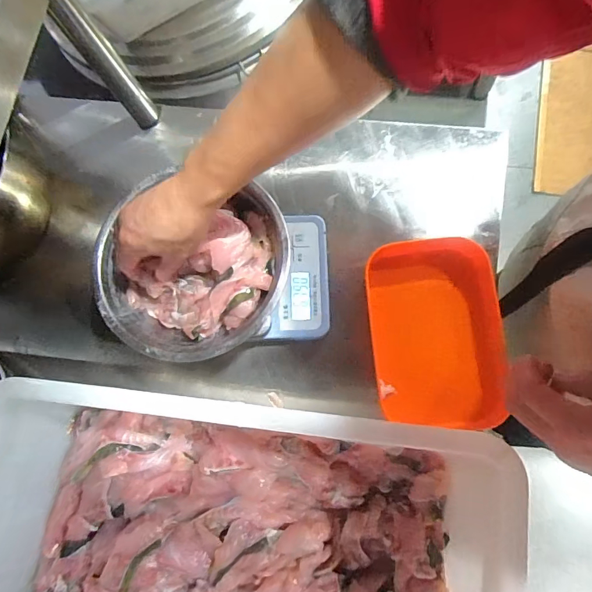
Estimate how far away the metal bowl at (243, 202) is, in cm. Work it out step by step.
Edges: (92, 267), (289, 266)
Actual size: about 22.8 cm
Apparent size = sqrt((289 - 92)^2 + (267 - 266)^2) = 197 px
Focal length: about 410 px
Distance = focal length * actual size / apparent size = 410 * 22.8 / 197 = 47.5 cm
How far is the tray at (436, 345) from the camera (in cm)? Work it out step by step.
Edges: (436, 238), (436, 427)
Actual size: about 22.4 cm
Apparent size = 427 - 238 = 189 px
Distance = focal length * actual size / apparent size = 410 * 22.4 / 189 = 48.6 cm
